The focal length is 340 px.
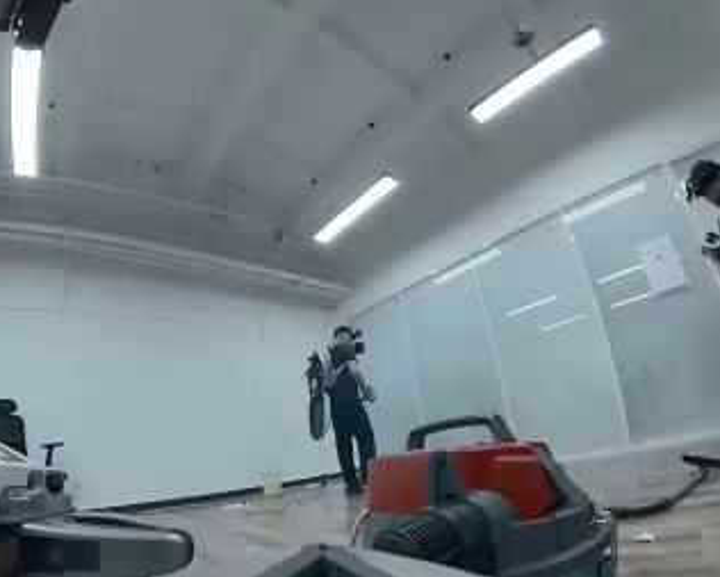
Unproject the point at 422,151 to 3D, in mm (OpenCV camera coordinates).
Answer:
(780, -1715, 4403)

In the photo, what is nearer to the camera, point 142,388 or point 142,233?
point 142,388

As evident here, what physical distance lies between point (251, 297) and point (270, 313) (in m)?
0.350

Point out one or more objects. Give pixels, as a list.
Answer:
- vacuum cleaner (488, 491)

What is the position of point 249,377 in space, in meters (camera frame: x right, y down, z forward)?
(-1.448, 1.122, 4.248)

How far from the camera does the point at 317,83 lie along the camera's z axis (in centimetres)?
352.1

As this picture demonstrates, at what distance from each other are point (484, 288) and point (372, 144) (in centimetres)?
213.4

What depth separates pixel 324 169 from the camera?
4.643 metres

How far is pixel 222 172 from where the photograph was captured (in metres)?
4.280

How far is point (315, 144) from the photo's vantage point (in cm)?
424.6

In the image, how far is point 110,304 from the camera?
11.491 ft

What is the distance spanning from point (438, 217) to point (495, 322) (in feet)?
5.379

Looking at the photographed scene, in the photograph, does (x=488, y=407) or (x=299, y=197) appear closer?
(x=488, y=407)

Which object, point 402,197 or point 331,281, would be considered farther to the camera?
point 331,281

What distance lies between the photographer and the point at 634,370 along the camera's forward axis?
106.39 inches

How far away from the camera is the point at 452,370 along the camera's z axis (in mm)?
4063

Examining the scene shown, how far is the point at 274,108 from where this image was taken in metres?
3.679

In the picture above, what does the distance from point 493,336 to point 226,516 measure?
330.3cm
